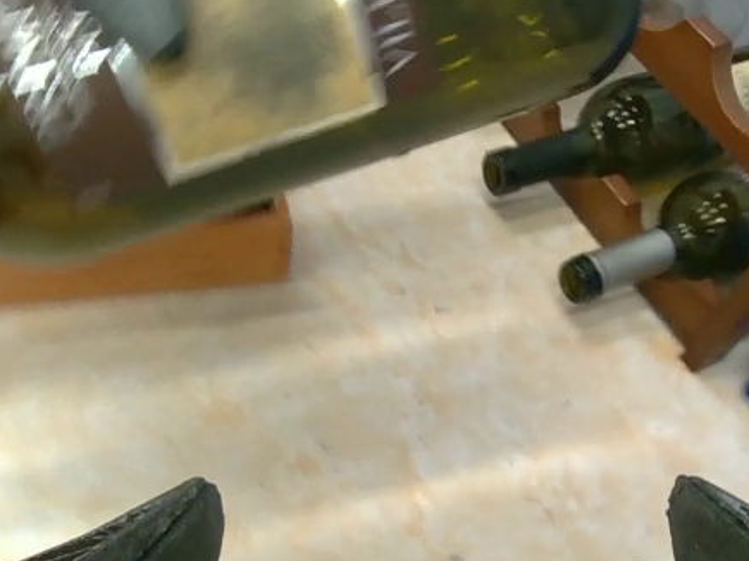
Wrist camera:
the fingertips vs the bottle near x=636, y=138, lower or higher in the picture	Lower
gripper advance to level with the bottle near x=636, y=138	370 millimeters
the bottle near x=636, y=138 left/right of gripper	Right
